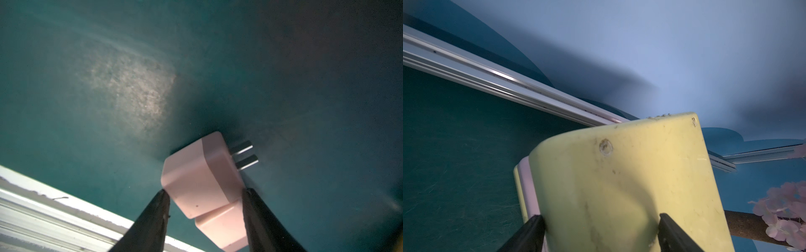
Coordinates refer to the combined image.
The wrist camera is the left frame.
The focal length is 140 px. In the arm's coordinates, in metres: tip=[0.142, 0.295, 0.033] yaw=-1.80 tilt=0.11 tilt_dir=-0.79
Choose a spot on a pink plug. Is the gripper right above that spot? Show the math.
Pink plug: pixel (196, 172)
Going straight down, the gripper lands at: (200, 203)
Gap right in the picture ≈ -0.004 m
Gap up in the picture ≈ 0.024 m
Picture right, in the arm's axes = (cos(yaw), sin(yaw)) = (cos(-1.80), sin(-1.80)) = (-0.227, -0.974)
Picture up, in the arm's axes = (-sin(yaw), cos(yaw)) = (0.974, -0.227)
Move = gap right · picture right + gap up · picture up = -0.004 · (-0.227, -0.974) + 0.024 · (0.974, -0.227) = (0.024, -0.002) m
Goal = tip + move = (0.142, 0.295) + (0.024, -0.002) = (0.166, 0.293) m
Distance to move = √(0.024² + (-0.002)²) = 0.024 m
Lined up (within 0.02 m)? 0.024 ≥ 0.02, so no
